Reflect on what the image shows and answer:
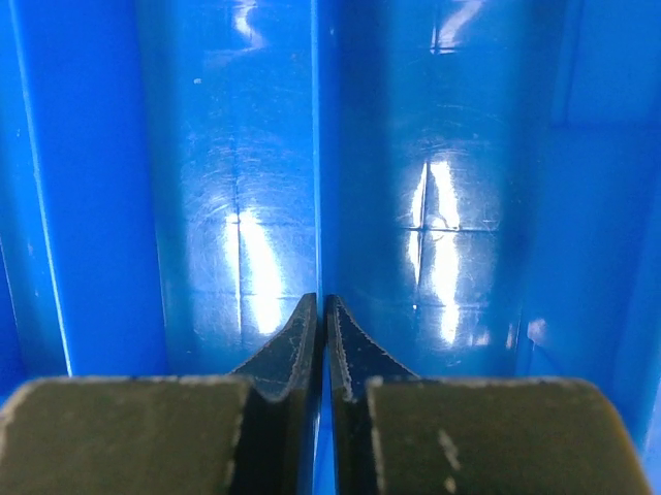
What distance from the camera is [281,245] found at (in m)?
0.18

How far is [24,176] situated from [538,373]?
0.25 metres

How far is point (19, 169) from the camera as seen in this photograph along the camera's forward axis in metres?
0.19

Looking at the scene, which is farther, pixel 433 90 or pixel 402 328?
pixel 402 328

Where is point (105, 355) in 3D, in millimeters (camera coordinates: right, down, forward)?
(-94, 45, 168)

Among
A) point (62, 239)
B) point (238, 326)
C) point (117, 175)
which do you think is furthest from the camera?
point (238, 326)

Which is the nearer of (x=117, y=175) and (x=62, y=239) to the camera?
(x=62, y=239)

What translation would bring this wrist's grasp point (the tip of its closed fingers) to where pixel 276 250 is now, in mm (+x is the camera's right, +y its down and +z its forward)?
(-22, -20, 37)

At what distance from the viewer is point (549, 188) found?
0.16m

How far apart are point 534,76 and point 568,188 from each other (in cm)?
4.5

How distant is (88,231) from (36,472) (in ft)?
0.49

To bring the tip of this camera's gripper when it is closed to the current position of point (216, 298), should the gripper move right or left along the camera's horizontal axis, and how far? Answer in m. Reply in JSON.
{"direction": "left", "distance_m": 0.052}

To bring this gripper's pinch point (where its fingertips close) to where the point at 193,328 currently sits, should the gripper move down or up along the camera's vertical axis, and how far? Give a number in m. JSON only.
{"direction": "down", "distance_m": 0.019}

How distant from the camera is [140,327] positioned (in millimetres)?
187

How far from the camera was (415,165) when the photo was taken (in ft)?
0.55

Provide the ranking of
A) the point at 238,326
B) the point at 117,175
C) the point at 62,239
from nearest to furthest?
1. the point at 62,239
2. the point at 117,175
3. the point at 238,326

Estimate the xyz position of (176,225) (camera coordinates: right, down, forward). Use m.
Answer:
(-0.072, -0.011, 0.191)

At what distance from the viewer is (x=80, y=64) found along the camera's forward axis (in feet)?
0.50

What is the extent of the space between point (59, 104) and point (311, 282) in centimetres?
12.1

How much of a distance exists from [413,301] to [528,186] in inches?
2.68

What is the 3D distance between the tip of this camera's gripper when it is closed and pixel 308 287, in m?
0.04

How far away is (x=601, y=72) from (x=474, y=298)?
3.80 inches

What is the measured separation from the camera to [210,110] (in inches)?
6.97

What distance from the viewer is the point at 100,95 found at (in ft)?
0.53

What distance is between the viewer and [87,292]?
0.16m

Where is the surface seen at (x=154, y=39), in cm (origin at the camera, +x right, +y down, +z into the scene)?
(-7.6, -9.1, 17.4)

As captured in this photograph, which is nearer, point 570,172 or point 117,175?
point 570,172
